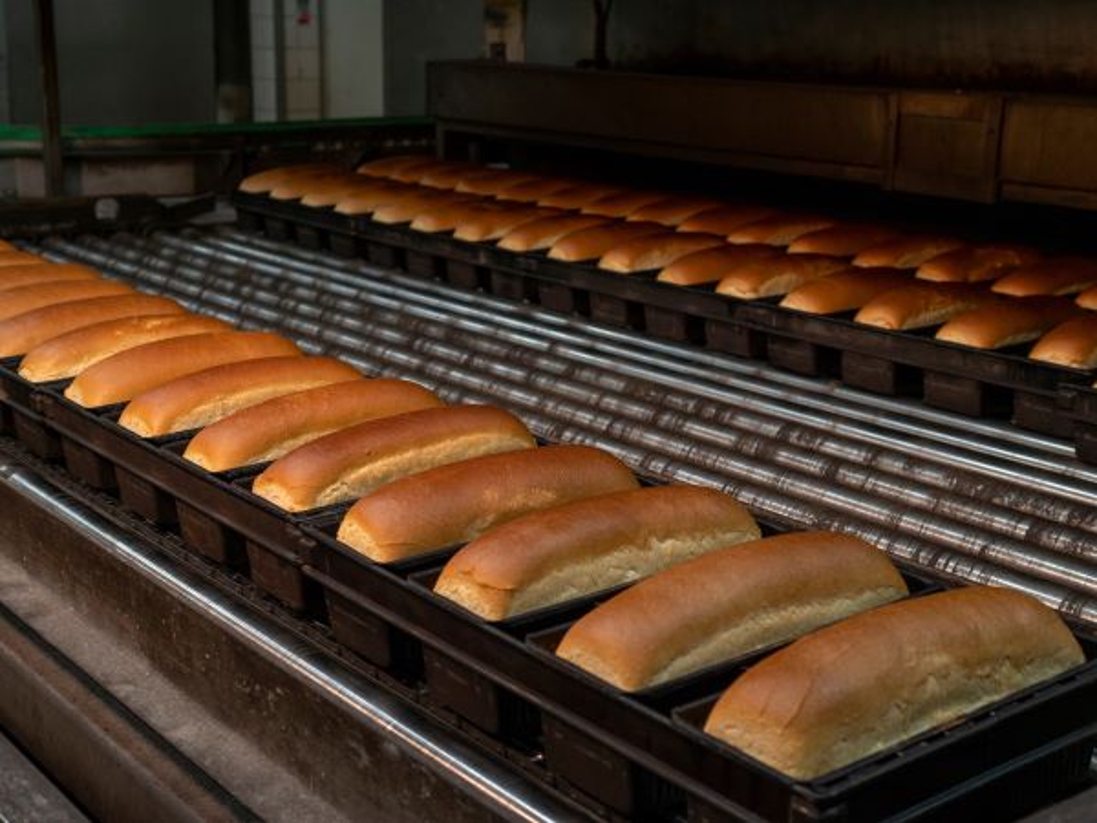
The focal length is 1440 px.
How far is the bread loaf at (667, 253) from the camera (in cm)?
386.9
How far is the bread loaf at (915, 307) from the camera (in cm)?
323.2
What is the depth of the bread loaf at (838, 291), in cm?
336.1
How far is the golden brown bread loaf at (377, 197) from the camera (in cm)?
471.1
